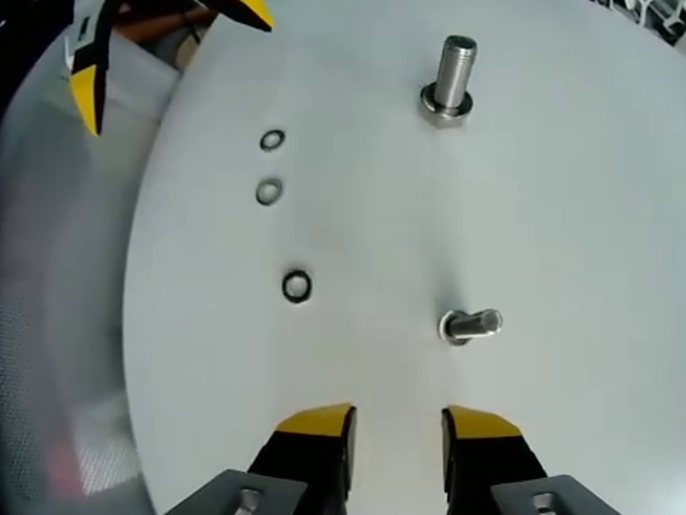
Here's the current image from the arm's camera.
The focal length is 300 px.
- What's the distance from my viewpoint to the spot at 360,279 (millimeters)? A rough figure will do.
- 166 mm
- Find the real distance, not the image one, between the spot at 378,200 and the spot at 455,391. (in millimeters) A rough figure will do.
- 117 mm
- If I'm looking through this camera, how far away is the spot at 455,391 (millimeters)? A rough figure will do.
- 142 mm
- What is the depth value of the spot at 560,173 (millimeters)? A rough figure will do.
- 168 mm
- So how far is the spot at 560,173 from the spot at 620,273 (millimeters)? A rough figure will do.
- 84 mm
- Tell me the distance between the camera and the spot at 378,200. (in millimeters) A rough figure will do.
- 177 mm
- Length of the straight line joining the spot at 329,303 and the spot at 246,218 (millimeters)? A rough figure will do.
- 77 mm
